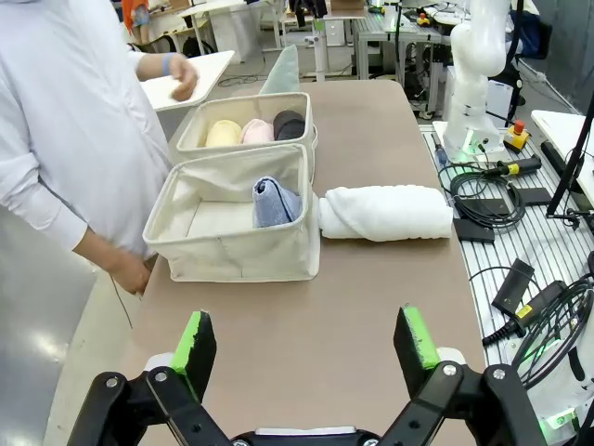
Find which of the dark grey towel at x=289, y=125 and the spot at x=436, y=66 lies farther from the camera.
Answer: the spot at x=436, y=66
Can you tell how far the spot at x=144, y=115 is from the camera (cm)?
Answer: 71.1 centimeters
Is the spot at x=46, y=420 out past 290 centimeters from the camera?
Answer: nope
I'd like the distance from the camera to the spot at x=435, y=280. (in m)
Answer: 0.543 meters
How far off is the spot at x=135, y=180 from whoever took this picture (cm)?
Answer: 71.7 centimeters
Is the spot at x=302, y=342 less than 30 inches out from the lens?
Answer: yep
